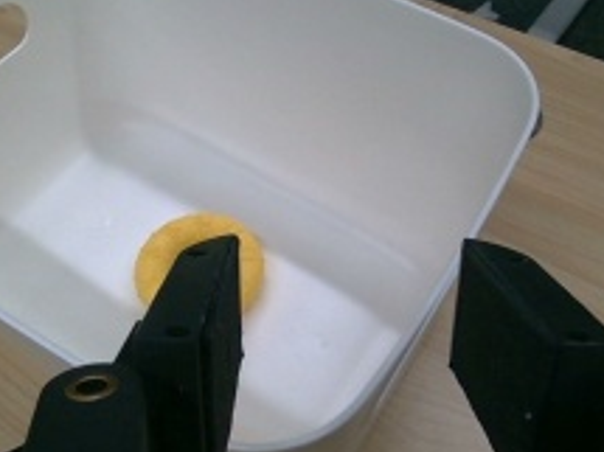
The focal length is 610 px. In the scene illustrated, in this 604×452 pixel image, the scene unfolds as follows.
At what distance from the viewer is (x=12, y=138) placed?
34.1 centimetres

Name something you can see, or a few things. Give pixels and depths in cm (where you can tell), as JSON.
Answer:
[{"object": "yellow ring", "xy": [164, 251]}, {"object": "bin", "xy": [380, 85], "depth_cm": 28.7}]

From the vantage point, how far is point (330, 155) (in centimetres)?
34.2

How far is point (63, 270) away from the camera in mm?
344

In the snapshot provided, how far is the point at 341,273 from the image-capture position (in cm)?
34.0

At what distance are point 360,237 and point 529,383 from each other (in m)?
0.271

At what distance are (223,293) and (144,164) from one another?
30.8 centimetres

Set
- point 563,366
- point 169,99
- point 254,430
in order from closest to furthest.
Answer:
point 563,366, point 254,430, point 169,99

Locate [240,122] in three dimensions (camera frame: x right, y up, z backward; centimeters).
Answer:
(-3.7, 6.1, -36.6)

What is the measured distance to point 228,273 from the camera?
0.097 metres

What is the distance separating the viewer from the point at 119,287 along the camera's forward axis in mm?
338

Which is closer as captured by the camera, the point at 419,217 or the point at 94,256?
the point at 419,217

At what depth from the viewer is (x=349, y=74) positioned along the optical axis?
0.294 m

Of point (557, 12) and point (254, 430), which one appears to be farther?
point (557, 12)

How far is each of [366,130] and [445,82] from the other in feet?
0.198

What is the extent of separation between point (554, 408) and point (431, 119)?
21.9 cm

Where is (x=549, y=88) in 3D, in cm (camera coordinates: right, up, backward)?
(16.9, 9.4, -42.4)

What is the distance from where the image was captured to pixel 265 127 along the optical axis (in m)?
0.358
